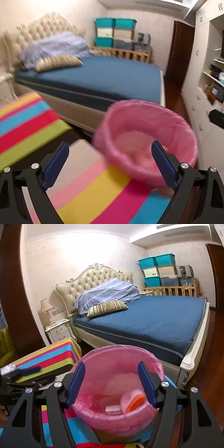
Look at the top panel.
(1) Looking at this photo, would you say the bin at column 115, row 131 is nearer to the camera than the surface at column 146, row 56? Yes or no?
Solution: yes
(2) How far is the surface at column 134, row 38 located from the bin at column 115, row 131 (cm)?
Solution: 300.1 cm
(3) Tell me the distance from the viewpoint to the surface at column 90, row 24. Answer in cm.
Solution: 247.5 cm
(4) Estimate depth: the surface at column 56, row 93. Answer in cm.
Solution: 91.7 cm
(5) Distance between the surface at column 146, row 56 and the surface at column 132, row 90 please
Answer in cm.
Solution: 239.0 cm
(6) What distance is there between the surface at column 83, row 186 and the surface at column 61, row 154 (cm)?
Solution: 9.8 cm
